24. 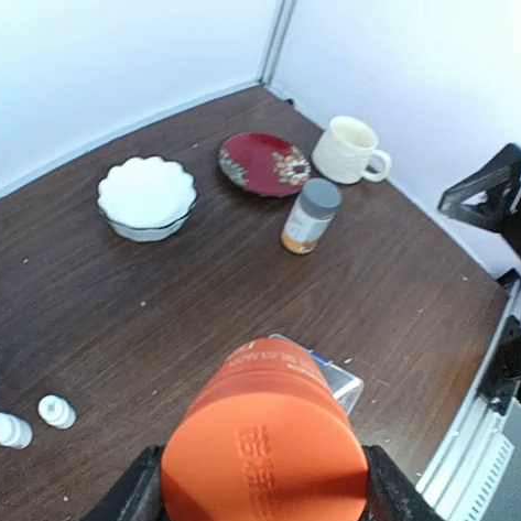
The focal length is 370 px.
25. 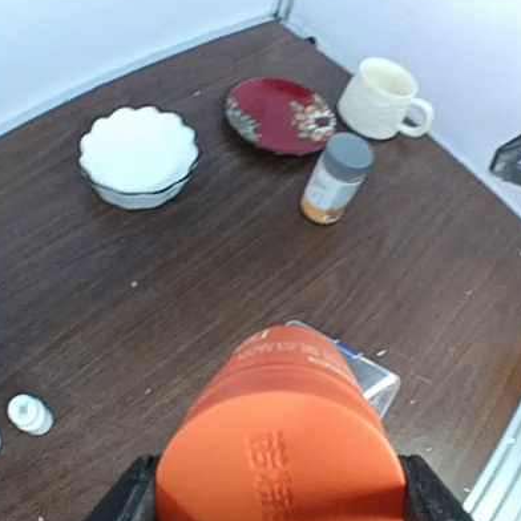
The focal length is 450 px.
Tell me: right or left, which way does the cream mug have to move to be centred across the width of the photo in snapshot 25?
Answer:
Left.
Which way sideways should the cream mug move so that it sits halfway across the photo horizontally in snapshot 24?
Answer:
Left.
